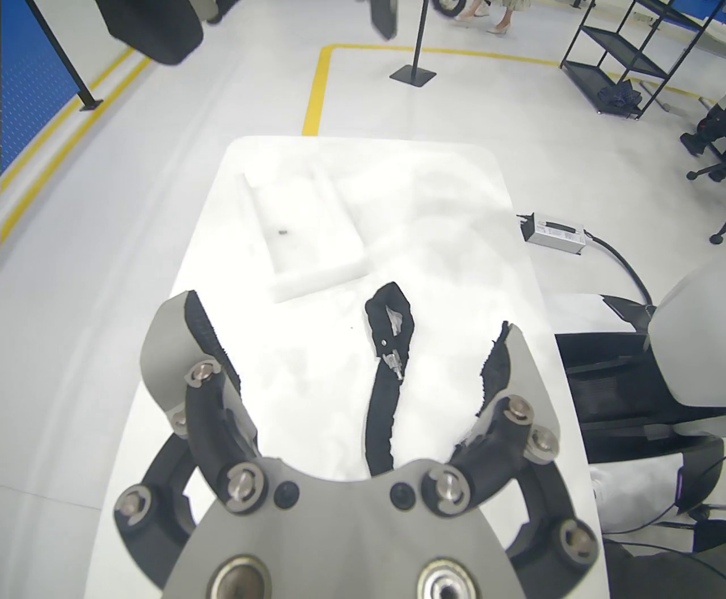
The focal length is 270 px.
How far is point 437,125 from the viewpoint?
68.67 inches

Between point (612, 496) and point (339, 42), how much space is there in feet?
11.013

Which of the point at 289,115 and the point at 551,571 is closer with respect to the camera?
the point at 551,571

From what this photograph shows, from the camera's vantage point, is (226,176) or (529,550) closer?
(529,550)

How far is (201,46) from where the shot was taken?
2.330 metres

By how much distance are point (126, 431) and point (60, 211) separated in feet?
5.800

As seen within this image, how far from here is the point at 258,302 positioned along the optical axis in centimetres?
41.5

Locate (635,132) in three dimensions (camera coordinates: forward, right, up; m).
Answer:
(1.799, 2.138, 1.279)

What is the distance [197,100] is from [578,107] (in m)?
2.843

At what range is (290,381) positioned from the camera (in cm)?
36.3

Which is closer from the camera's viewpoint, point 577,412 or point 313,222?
point 313,222

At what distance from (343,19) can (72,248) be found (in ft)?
10.608

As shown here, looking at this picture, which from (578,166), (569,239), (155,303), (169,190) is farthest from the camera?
(578,166)

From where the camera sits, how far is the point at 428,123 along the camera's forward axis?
5.737 ft

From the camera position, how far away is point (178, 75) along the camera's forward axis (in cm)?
206.1

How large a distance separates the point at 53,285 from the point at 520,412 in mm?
1753

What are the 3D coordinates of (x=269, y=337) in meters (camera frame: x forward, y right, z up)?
(0.390, -0.112, -0.047)

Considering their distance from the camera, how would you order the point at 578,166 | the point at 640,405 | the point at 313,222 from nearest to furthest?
the point at 313,222, the point at 640,405, the point at 578,166

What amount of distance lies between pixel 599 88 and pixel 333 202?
9.819 feet

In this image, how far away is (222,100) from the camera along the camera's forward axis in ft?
6.107

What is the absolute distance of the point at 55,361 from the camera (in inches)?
38.55

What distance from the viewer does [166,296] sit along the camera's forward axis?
3.652 feet

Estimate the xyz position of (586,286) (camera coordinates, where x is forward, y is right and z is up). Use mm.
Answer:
(1171, 1072, 81)
